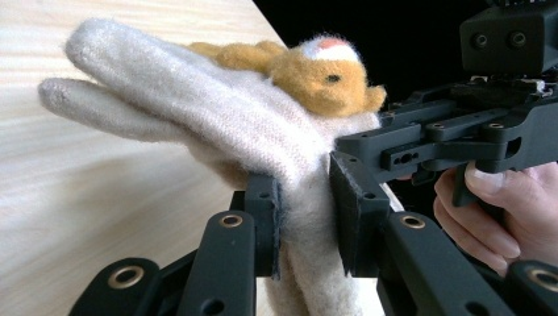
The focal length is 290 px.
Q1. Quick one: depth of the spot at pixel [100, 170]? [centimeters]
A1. In this image, the depth of the spot at pixel [100, 170] is roughly 20.9 centimeters.

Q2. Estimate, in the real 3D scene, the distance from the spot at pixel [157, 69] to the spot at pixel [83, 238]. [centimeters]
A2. The direct distance between the spot at pixel [157, 69] and the spot at pixel [83, 238] works out to 13.4 centimeters.

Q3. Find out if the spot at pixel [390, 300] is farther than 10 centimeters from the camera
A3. No

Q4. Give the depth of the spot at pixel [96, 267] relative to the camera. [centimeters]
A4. The camera is separated from the spot at pixel [96, 267] by 17.8 centimeters.

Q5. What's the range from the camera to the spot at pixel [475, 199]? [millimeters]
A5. Seen from the camera, the spot at pixel [475, 199] lies at a depth of 160 millimeters.

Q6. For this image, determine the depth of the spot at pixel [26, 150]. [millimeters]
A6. The estimated depth of the spot at pixel [26, 150] from the camera is 185 millimeters.

